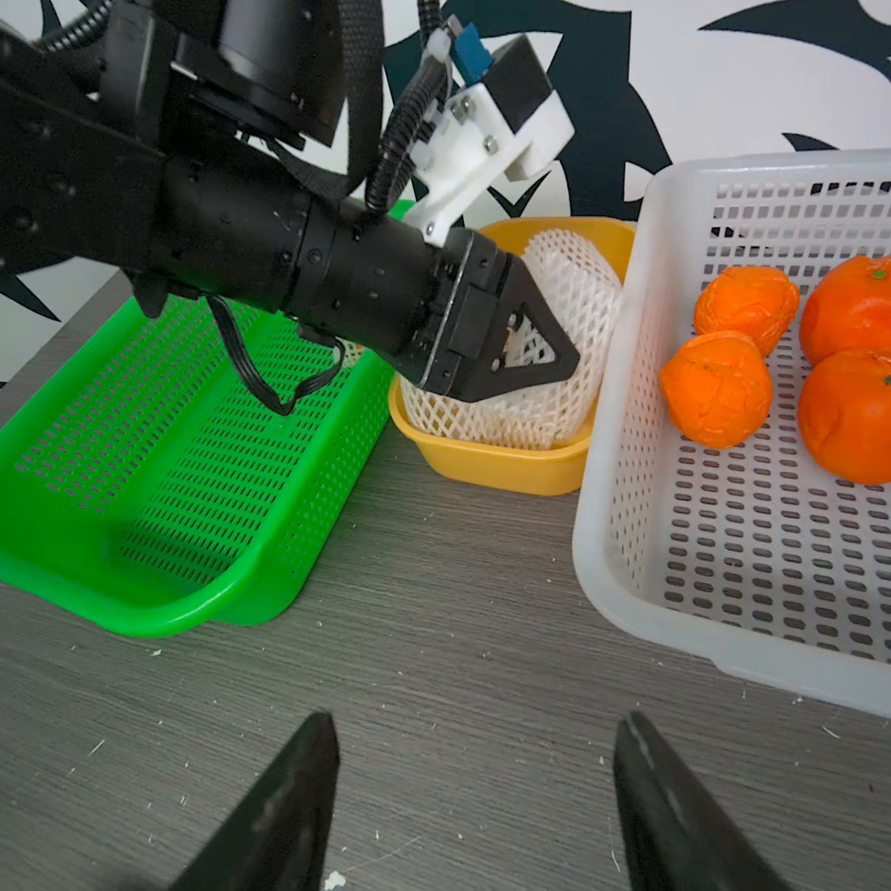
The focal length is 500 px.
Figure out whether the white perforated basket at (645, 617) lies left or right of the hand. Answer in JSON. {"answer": "right"}
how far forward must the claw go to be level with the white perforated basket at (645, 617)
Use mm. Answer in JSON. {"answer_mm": 89}
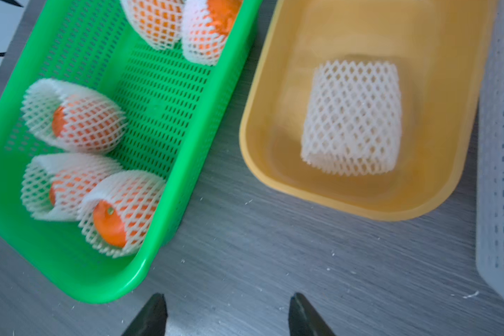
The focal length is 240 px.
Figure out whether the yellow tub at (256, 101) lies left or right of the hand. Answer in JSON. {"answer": "right"}
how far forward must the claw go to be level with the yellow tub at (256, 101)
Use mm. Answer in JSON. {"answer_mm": 164}
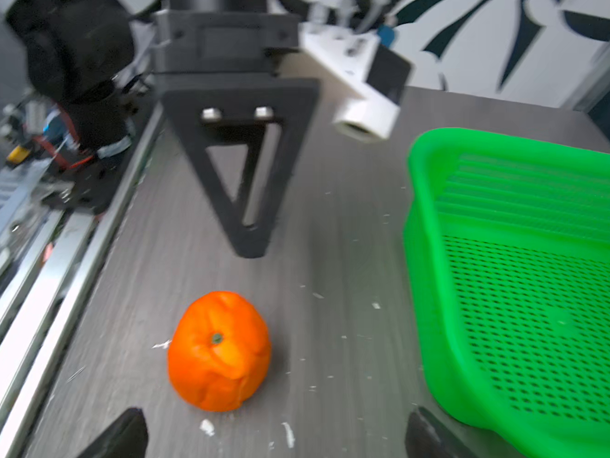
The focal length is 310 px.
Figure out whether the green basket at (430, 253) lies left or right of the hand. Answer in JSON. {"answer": "right"}
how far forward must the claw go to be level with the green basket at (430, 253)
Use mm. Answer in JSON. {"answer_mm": 127}
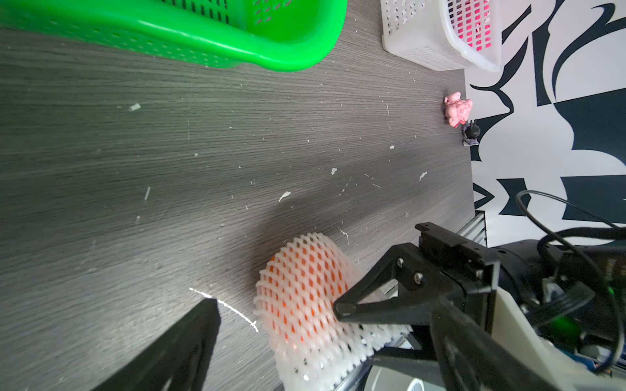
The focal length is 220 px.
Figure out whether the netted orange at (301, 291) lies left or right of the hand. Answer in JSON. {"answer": "left"}
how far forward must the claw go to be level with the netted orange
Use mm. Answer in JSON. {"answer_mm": 52}
